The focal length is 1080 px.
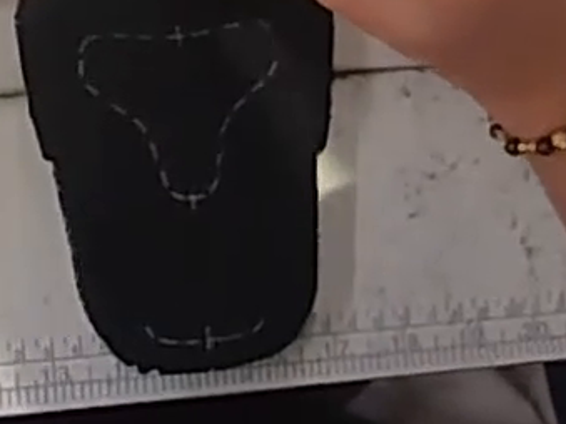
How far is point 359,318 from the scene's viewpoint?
1.330ft

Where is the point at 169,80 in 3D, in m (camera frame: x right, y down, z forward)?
(-0.040, -0.046, 0.377)

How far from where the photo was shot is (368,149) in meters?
0.41

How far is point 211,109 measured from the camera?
14.97 inches

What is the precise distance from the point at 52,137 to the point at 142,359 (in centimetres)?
8.4

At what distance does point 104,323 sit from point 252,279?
5.4 cm

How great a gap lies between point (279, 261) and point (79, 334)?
0.08 meters

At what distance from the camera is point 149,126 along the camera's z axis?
37.8cm

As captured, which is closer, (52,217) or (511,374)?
(52,217)

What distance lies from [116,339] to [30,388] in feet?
0.13

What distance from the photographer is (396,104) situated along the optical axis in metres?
0.41

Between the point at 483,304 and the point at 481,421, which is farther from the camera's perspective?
the point at 481,421

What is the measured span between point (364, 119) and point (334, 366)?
3.68 inches

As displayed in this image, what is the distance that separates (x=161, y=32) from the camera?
0.38 meters

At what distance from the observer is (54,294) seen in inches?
15.39

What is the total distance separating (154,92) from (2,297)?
93 mm

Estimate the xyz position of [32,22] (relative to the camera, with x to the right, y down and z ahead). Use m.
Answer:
(-0.087, -0.066, 0.372)

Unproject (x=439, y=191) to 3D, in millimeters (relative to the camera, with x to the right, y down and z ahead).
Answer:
(60, -8, 412)

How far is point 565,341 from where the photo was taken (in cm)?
41.2

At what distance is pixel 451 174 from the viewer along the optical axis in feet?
1.35

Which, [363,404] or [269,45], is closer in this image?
[269,45]
